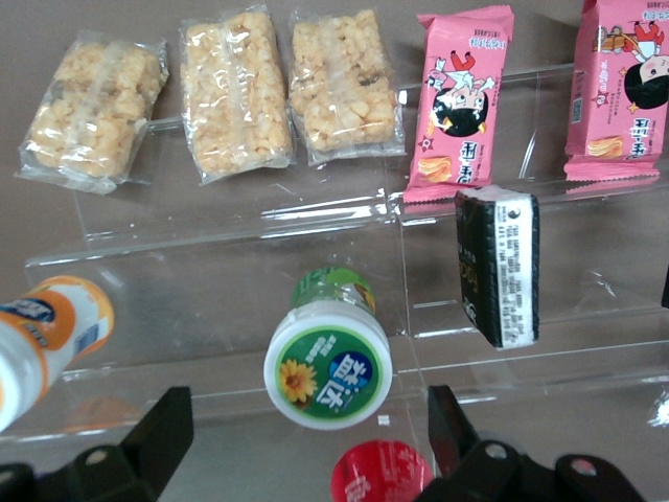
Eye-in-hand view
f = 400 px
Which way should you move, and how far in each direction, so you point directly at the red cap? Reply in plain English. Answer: Move 2.9 cm right and 4.8 cm down.
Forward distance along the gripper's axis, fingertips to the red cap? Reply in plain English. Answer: About 1.8 cm along the axis.
